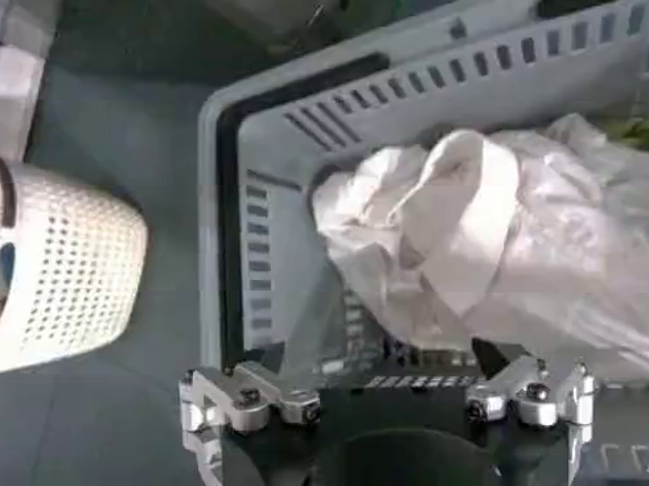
In terms of distance from the camera, by what margin does the spot at pixel column 66, row 29 exceed the spot at pixel column 267, row 34?
[a] 73.1 centimetres [b] 172.2 centimetres [c] 47.6 centimetres [d] 112.2 centimetres
[c]
Find the distance between the spot at pixel column 647, row 420 and the camera.
[a] 45.9 centimetres [b] 16.0 centimetres [c] 27.1 centimetres
[c]
Guess how far the spot at pixel column 228, row 353 is from the lens.
[a] 62.7 centimetres [b] 33.1 centimetres
[b]
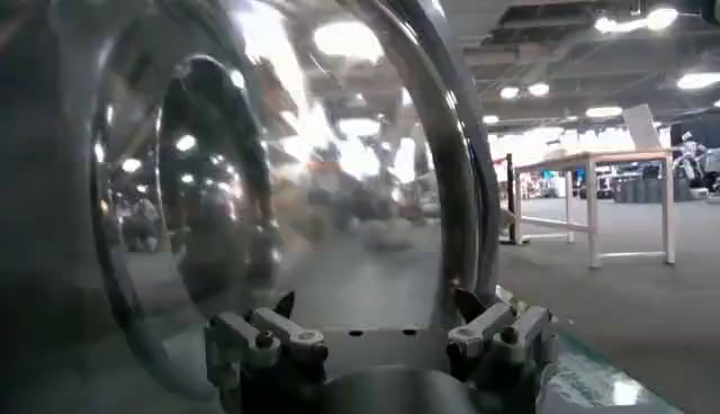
Find the distance between the spot at pixel column 65, row 171 and the camera.
[a] 13.1 centimetres [b] 26.0 centimetres
[b]
Guess how far the spot at pixel column 48, row 195 is from the lens.
[a] 2.6 centimetres [b] 11.8 centimetres [c] 5.5 centimetres [d] 25.1 centimetres
[d]
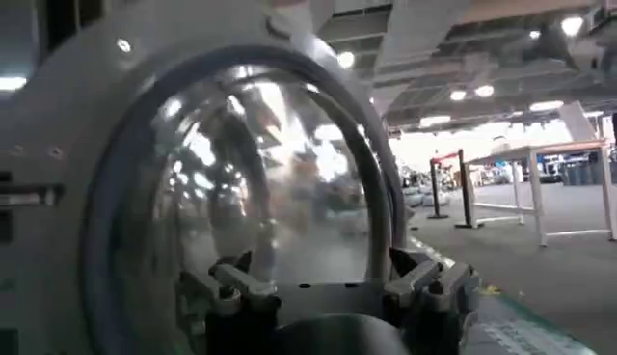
Find the distance between the spot at pixel column 560, row 338 and the camera.
[a] 61.0 centimetres [b] 109.7 centimetres
[b]
Guess how far the spot at pixel column 527, row 332 is from the lens.
[a] 242.2 centimetres [b] 116.4 centimetres
[b]
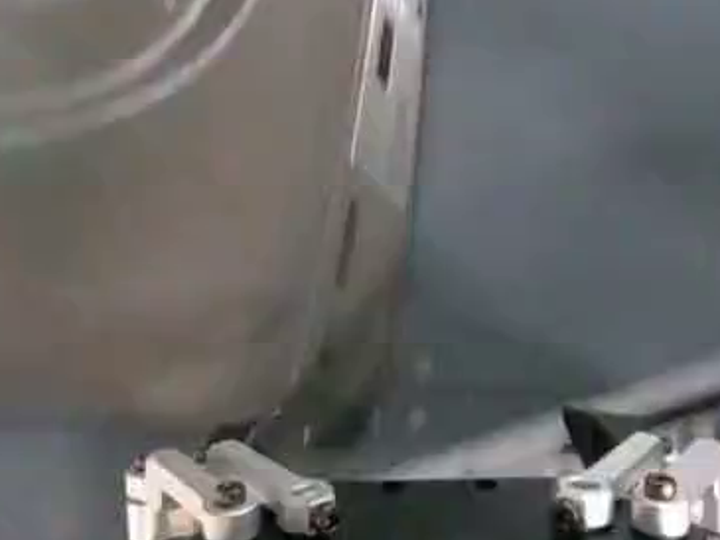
Find the distance between the spot at pixel column 241, row 391 and the camera.
[a] 88.5 centimetres [b] 44.0 centimetres
[b]
Guess how far the spot at pixel column 182, row 408 is from the lens.
[a] 17.1 centimetres [b] 26.8 centimetres [c] 42.0 centimetres [d] 10.9 centimetres
[c]
